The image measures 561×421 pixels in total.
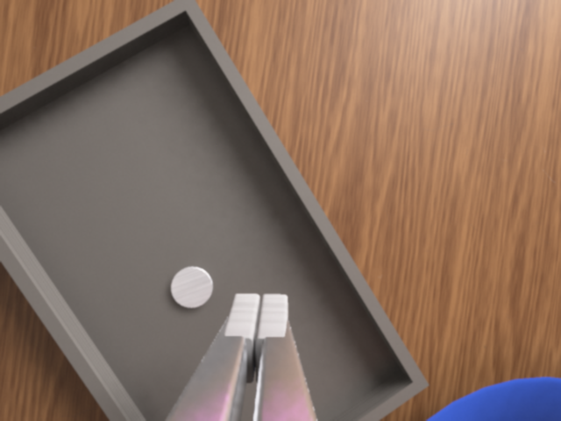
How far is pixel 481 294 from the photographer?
22.1 cm

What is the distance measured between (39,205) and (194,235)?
84 millimetres

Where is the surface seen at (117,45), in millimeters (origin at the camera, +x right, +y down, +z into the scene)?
(-84, -85, 180)

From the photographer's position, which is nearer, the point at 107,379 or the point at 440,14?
the point at 107,379

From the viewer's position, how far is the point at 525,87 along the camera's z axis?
0.222m

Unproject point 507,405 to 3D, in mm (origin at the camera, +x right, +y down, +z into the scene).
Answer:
(135, 116, 207)

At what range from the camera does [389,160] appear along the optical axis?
213mm

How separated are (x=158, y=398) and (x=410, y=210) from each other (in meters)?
0.185

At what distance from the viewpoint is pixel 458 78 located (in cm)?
21.7

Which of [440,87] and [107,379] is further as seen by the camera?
[440,87]

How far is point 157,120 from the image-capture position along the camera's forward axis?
0.644ft

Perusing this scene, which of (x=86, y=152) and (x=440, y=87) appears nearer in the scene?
(x=86, y=152)

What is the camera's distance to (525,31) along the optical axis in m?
0.221

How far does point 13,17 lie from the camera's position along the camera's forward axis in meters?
0.191

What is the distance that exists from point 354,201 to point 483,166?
86 millimetres

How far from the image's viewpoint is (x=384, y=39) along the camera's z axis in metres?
0.212

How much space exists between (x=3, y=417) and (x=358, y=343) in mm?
204
